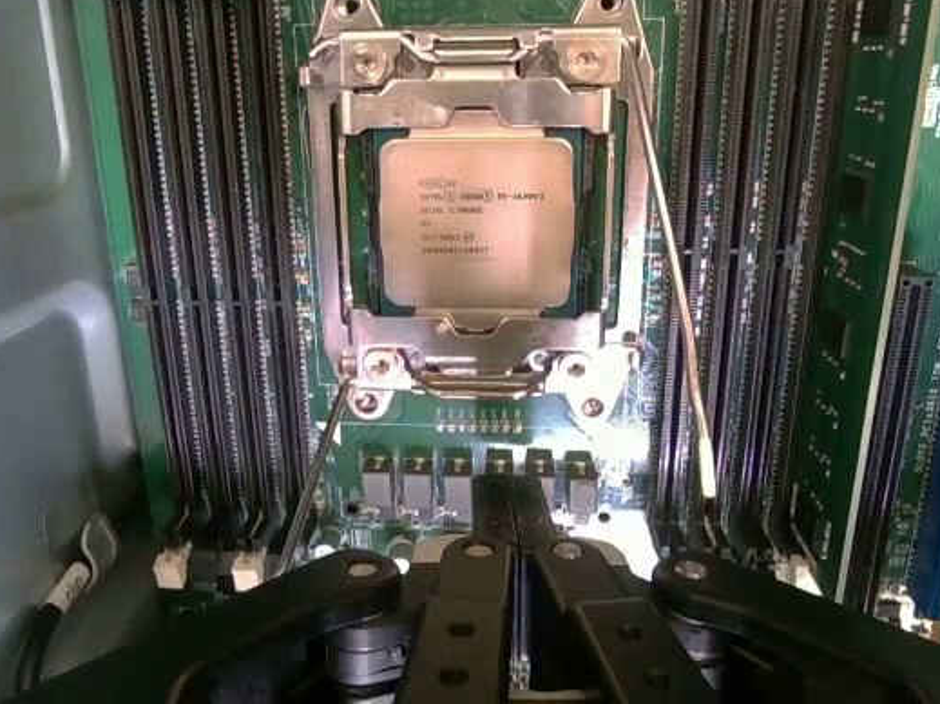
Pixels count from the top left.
Prompt: Is the cpu narrow enough to fit in a gripper that opens to 2 centimetres? Reply YES or NO.
Response: NO

Prompt: For the green card to end up at the cpu, does it shift right or left?
Response: Left

